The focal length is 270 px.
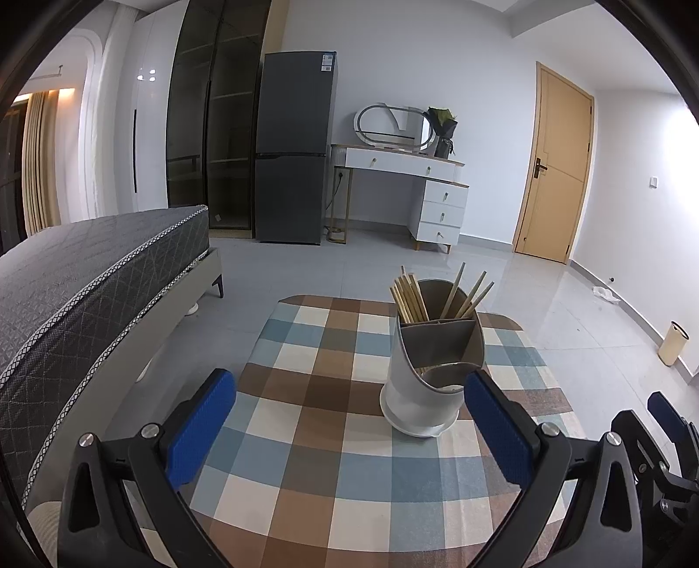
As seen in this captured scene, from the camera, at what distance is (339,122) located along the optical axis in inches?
73.64

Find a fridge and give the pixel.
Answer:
(292, 149)

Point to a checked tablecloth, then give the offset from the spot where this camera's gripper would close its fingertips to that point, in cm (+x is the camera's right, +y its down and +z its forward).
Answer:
(314, 437), offset (-4.3, 14.2, 17.8)

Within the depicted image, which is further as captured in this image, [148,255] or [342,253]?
[342,253]

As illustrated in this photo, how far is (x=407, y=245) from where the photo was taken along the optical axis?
207.9 cm

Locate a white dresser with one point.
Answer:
(420,192)

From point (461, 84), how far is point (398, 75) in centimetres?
56.3

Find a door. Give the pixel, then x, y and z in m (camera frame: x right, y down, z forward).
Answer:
[556,171], at (2.144, -1.307, 1.921)

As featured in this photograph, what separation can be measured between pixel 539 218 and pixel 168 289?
308.1 centimetres

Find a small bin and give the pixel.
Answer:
[672, 343]

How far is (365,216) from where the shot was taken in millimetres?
2315

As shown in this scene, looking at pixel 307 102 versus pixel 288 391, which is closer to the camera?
pixel 288 391

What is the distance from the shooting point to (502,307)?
4.500 feet

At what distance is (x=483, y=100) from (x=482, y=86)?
142mm

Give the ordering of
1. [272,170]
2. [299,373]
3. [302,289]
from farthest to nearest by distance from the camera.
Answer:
[272,170] > [302,289] > [299,373]

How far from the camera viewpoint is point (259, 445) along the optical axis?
0.943 feet

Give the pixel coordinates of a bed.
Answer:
[87,280]

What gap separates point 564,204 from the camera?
2093 millimetres

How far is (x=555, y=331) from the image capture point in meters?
1.19

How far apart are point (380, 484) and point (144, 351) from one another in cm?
72.9

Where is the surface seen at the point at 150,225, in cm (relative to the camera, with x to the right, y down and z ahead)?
(-72.2, -26.3, 76.0)

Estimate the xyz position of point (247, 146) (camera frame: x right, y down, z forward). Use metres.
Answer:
(-0.710, -1.060, 1.578)

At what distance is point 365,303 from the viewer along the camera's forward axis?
0.60 meters
